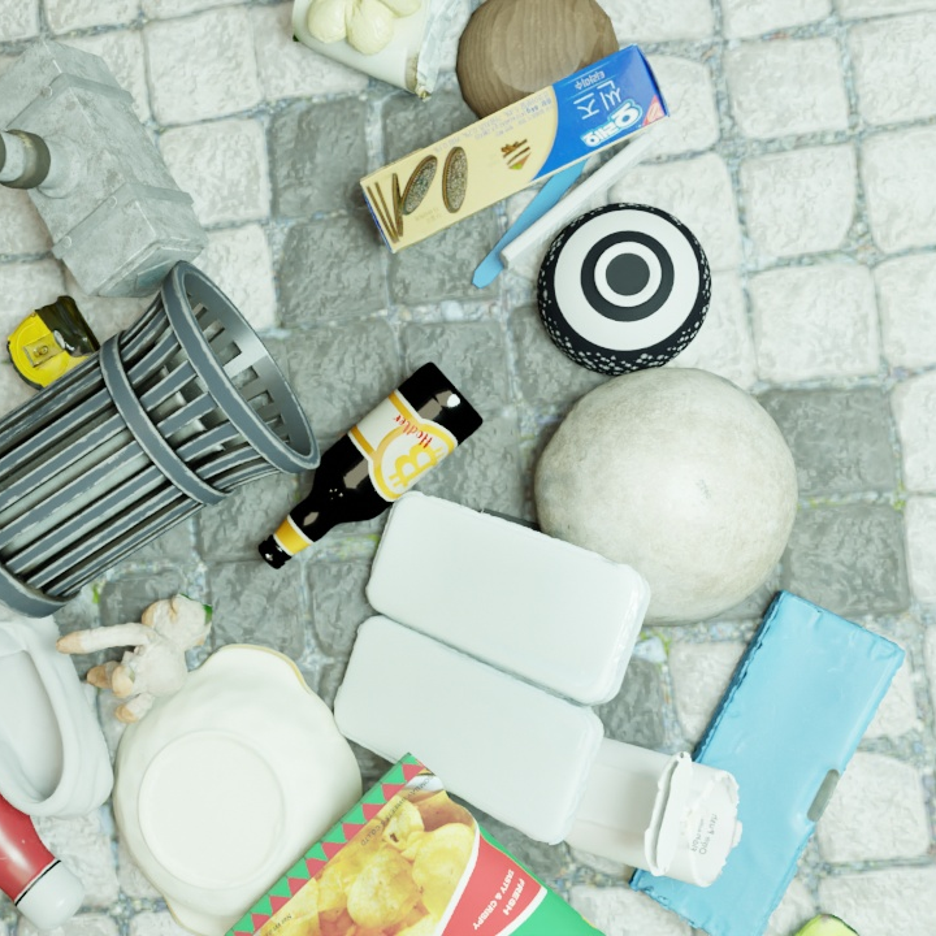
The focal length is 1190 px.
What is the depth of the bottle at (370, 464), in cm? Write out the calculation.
Opposite edges: (264, 560), (457, 389)
Actual size ≈ 18.3 cm
Size in pixels = √((457 − 264)² + (560 − 389)²) = 258 px
Depth = focal length × actual size ÷ size in pixels = 1190 × 18.3 ÷ 258 = 84.4 cm
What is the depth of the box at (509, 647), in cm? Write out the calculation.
Opposite edges: (536, 531), (447, 790)
Actual size ≈ 18.3 cm
Size in pixels = √((536 − 447)² + (790 − 531)²) = 274 px
Depth = focal length × actual size ÷ size in pixels = 1190 × 18.3 ÷ 274 = 79.5 cm
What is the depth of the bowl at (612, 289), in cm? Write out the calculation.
Opposite edges: (535, 286), (712, 285)
Actual size ≈ 12.1 cm
Size in pixels = √((712 − 535)² + (286 − 285)²) = 177 px
Depth = focal length × actual size ÷ size in pixels = 1190 × 12.1 ÷ 177 = 81.4 cm
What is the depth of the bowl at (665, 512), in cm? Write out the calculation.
Opposite edges: (532, 492), (798, 492)
Actual size ≈ 17.4 cm
Size in pixels = 798 − 532 = 266 px
Depth = focal length × actual size ÷ size in pixels = 1190 × 17.4 ÷ 266 = 77.8 cm
